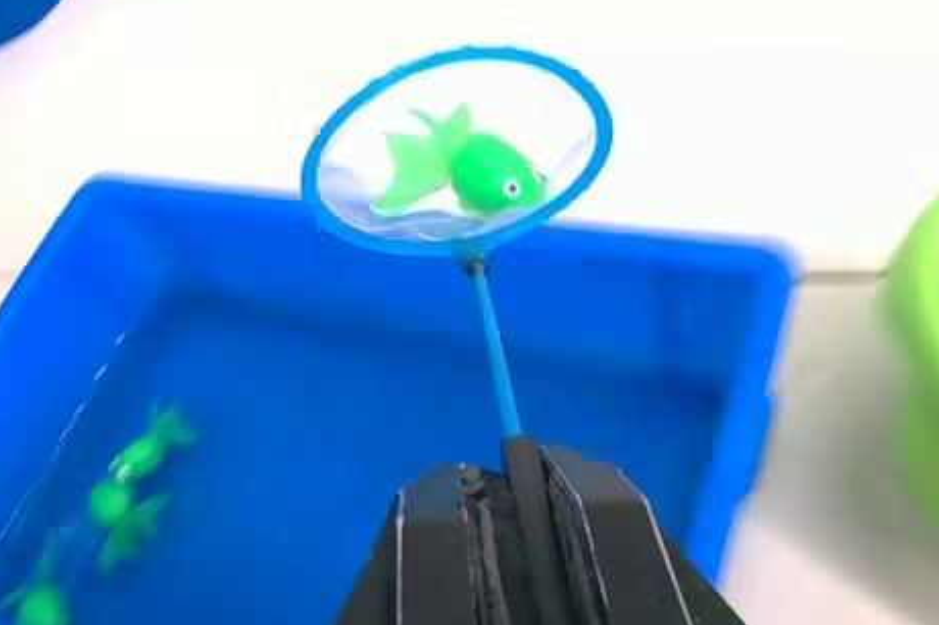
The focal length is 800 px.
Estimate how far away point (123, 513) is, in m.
0.321
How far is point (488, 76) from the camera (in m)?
0.177
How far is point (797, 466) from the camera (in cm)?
25.5
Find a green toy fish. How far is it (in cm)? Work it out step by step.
Position in the image: (488, 174)
Edge pixels: (459, 107), (459, 201)
Apparent size = 201 − 107 = 94 px
Actual size ≈ 2.1 cm
Distance = focal length × actual size / apparent size = 800 × 2.1 / 94 = 17.9 cm
